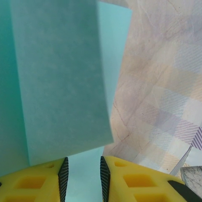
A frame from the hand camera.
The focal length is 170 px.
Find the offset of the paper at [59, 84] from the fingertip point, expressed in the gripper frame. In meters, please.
Shift 0.010 m to the left, 0.049 m up and 0.004 m back.
